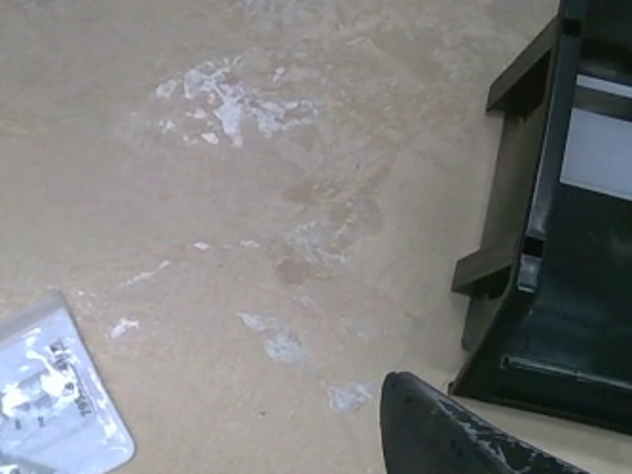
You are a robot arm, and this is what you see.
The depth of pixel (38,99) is 34.5 centimeters.
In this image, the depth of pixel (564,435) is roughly 34.7 centimeters.
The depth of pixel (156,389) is 32.5 centimeters.
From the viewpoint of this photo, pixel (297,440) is 32.9 centimeters away.
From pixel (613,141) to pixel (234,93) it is 18.5 centimeters.
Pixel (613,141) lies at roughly 37.8 centimeters from the camera.
